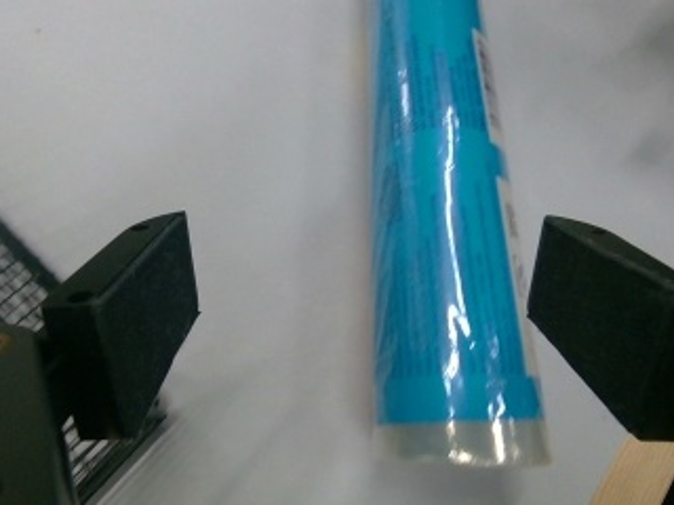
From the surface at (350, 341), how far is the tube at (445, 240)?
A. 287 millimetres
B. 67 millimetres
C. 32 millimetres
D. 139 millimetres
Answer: B
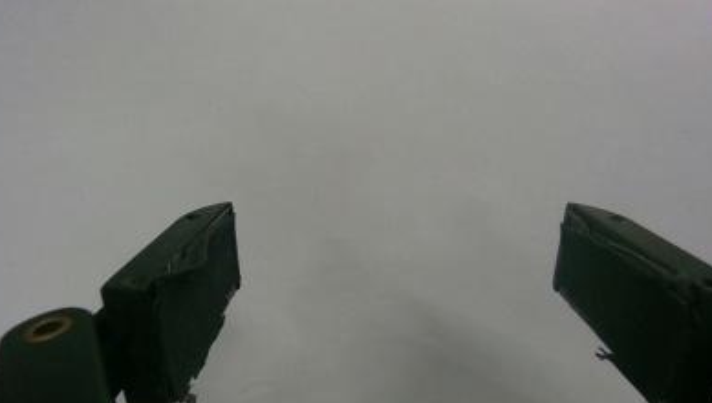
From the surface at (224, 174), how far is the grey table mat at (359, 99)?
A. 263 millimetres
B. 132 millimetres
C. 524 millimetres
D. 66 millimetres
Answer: D
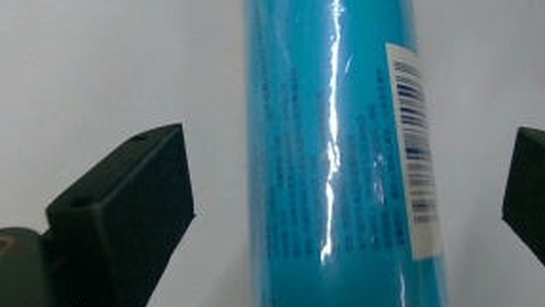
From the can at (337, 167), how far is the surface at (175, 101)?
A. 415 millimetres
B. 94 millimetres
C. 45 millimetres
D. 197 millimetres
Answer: B
